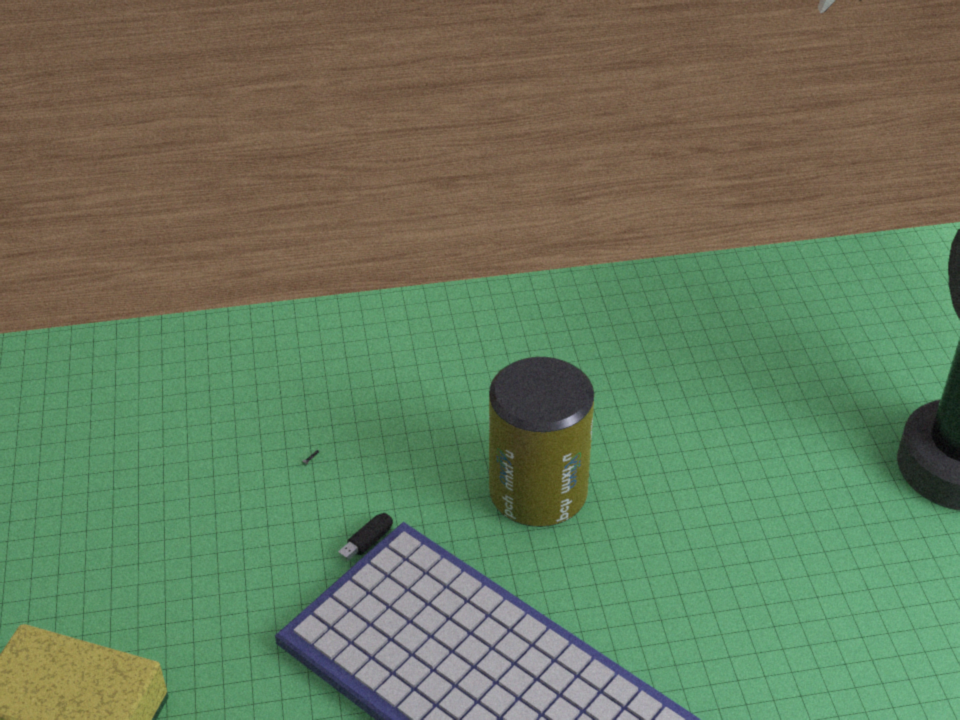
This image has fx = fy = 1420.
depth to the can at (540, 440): 980 millimeters
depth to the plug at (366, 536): 1028 millimeters
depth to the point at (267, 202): 2878 millimeters
